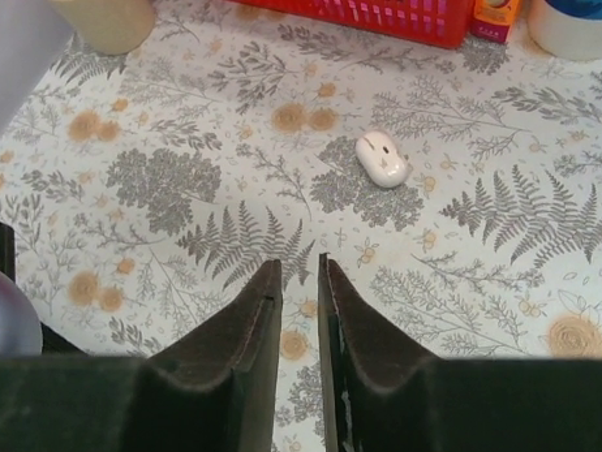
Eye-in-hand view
- Find the depth of the point at (91, 50). Give it in inches.
= 27.9
- Find the depth of the point at (176, 63). Give it in inches.
= 26.0
- Find the depth of the point at (220, 155). Give it in inches.
= 23.5
- Find the depth of the point at (98, 98). Give it in inches.
= 26.6
- Find the depth of the point at (143, 271). Give it in inches.
= 22.5
- Find the depth of the point at (142, 0). Give it in inches.
= 26.1
- How far away does the point at (291, 205) sit from the point where this was shot, in inches?
= 21.8
- What distance separates the point at (143, 271) from the point at (176, 63), in inches?
= 10.9
